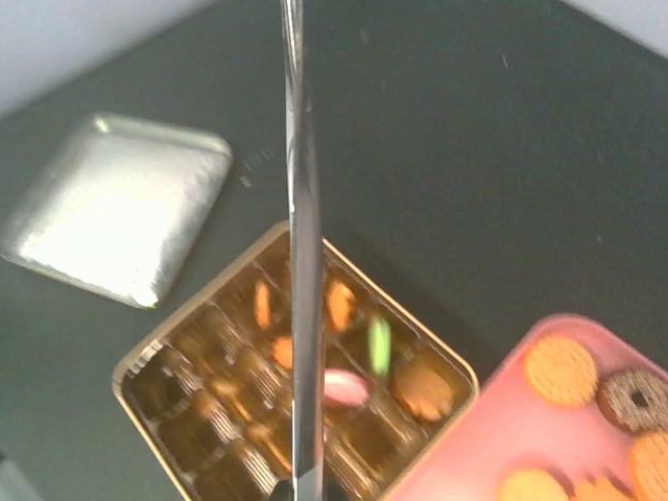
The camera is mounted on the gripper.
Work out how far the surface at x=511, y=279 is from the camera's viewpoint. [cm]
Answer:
37.0 cm
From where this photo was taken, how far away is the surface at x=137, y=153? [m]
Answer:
0.460 m
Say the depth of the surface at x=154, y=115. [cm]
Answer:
48.9 cm
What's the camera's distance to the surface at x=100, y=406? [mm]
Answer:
348 mm
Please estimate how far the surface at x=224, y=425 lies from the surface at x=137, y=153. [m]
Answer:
0.295 m
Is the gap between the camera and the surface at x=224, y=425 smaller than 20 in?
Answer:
Yes
